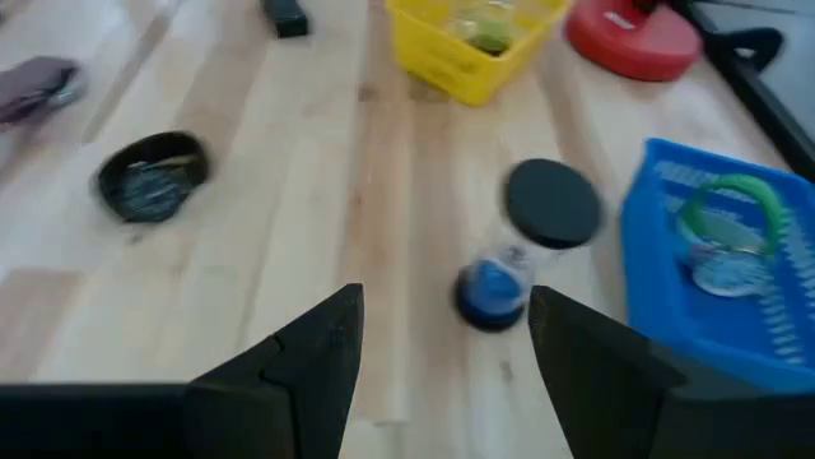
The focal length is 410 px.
How far does the arm still need to advance before the fingertips are even with the green-strapped watch? Tell me briefly.

About 14.4 centimetres.

State the lateral offset of the green-strapped watch with respect to the gripper tips. Tell me briefly.

19.1 centimetres to the right.

